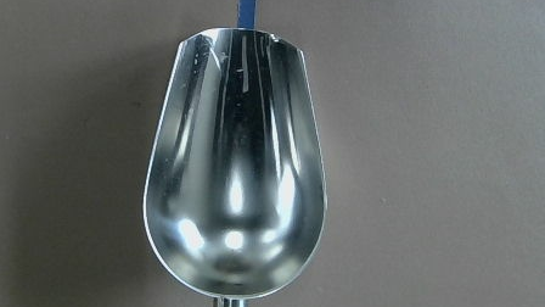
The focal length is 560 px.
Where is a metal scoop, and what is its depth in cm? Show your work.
Pixel: (235, 194)
Endpoints: (145, 196), (321, 225)
Size in pixels = √((321 − 145)² + (225 − 196)²) = 178 px
Actual size ≈ 9.9 cm
Depth = focal length × actual size / size in pixels = 560 × 9.9 / 178 = 31.1 cm
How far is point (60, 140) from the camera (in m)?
0.341
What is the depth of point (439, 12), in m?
0.329
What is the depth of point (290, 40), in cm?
33.3
